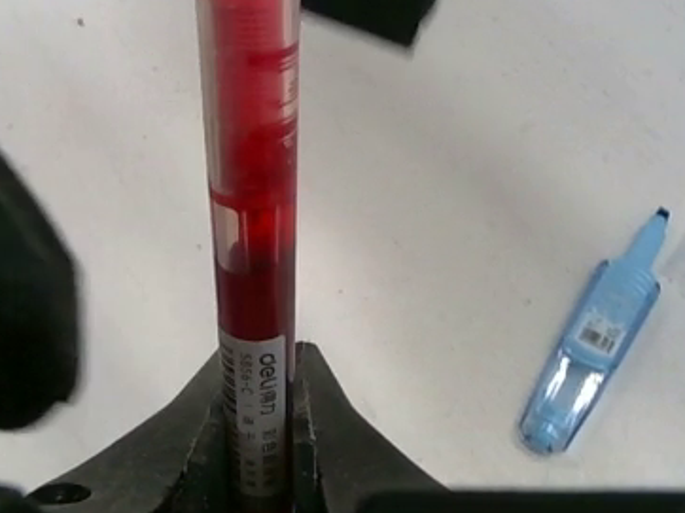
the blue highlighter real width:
2.5 cm
